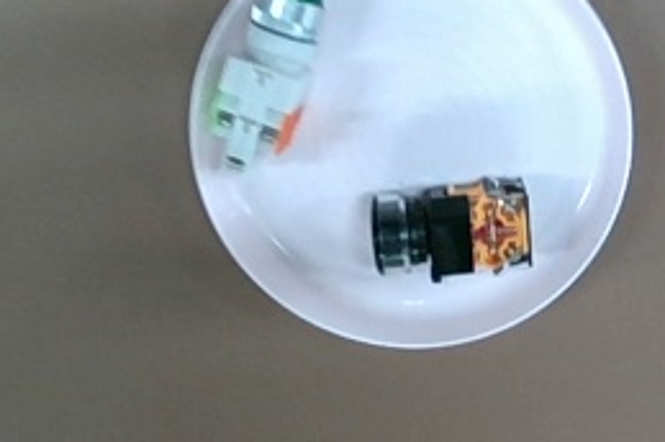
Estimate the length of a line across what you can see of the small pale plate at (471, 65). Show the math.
True size ≈ 18.4 cm
Edge pixels: (191, 131), (630, 131)
Size in the image = 630 - 191 = 439 px
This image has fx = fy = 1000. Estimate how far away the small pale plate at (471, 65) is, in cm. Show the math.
Distance from the camera = focal length · true size / size in the image = 1000 · 18.4 / 439 = 41.9 cm
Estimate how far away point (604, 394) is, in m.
0.467
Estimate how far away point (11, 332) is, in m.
0.458
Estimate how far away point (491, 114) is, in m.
0.429
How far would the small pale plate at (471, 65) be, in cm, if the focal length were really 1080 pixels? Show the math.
Distance from the camera = focal length · true size / size in the image = 1080 · 18.4 / 439 = 45.3 cm
